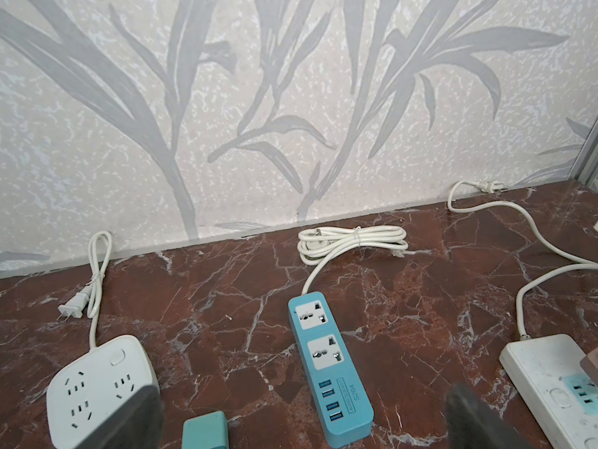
The gripper's maximum opening is 0.13 m. Is the blue power strip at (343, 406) narrow enough to go between the fingers? Return a boolean. True
Which direction, right or left, gets the blue power strip over to the teal plug? Left
